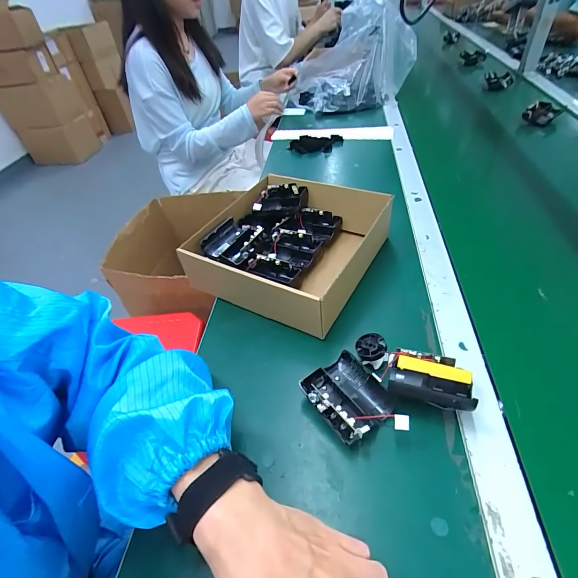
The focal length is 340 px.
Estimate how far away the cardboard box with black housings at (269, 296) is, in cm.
51.8
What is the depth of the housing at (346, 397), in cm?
34.7
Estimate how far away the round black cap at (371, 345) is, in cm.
38.4
